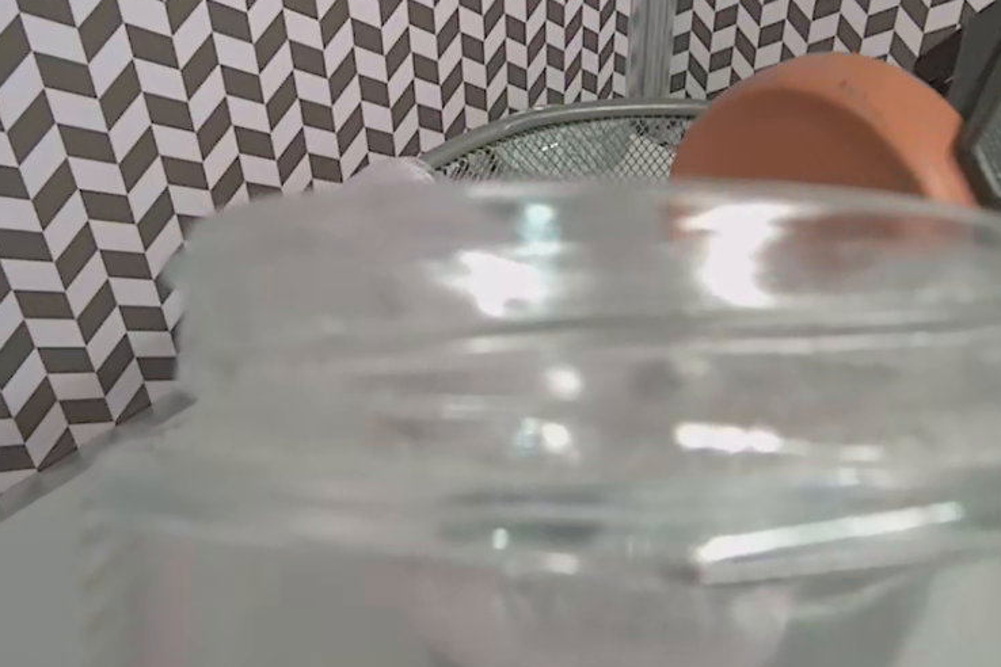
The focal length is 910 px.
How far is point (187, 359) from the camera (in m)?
0.063
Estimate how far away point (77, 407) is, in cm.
53.2
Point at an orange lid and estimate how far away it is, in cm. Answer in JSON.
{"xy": [825, 121], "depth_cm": 19.8}
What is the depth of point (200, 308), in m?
0.065
